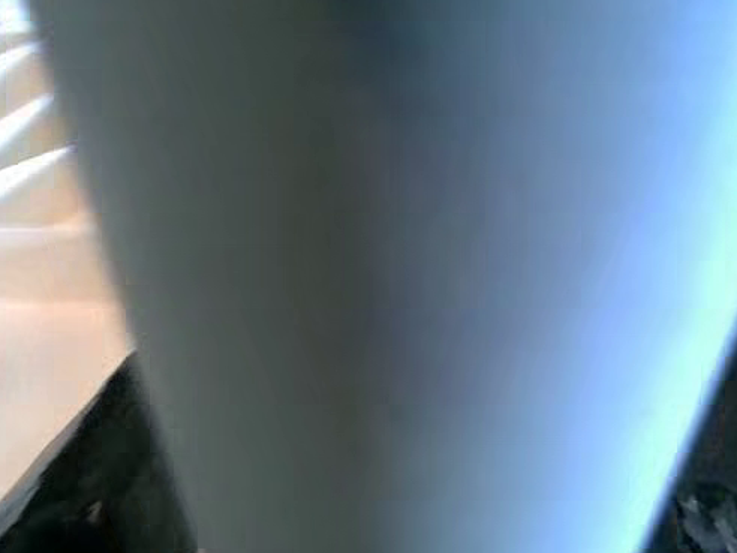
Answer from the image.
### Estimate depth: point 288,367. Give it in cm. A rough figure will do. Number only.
7

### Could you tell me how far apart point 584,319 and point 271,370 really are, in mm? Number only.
36

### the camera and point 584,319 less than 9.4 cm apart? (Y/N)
Y.

